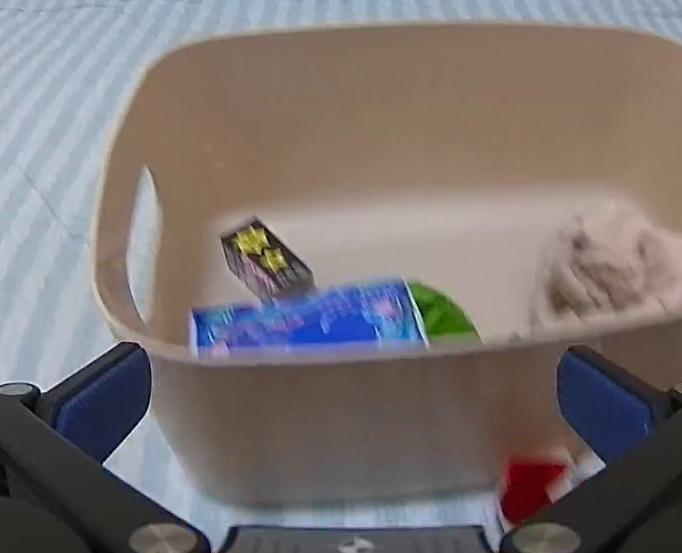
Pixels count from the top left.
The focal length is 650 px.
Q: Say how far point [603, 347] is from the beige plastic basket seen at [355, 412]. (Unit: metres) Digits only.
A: 0.074
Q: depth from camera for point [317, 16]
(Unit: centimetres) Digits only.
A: 56.1
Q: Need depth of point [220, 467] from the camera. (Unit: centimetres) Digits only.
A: 22.1
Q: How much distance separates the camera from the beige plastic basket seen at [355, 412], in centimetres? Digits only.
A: 18.7
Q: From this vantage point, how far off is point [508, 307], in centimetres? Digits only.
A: 32.9
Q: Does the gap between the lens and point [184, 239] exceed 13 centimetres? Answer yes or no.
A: yes
